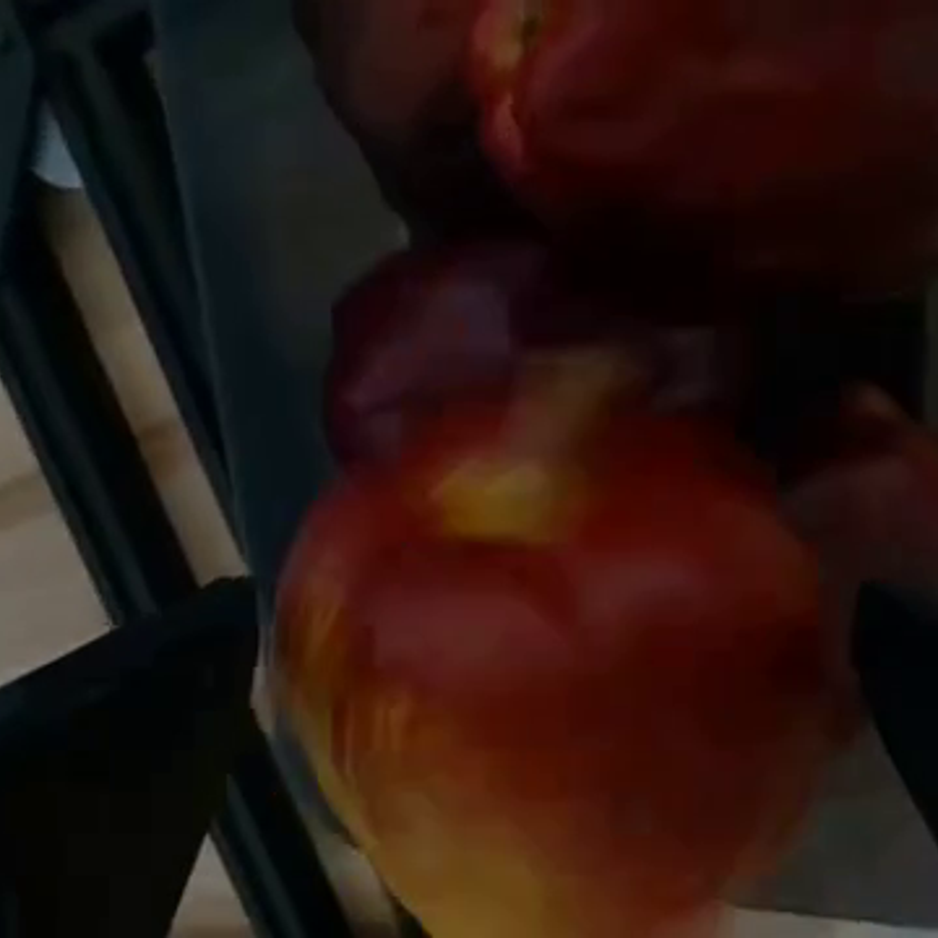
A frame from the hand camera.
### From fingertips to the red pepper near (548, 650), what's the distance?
0.7 in

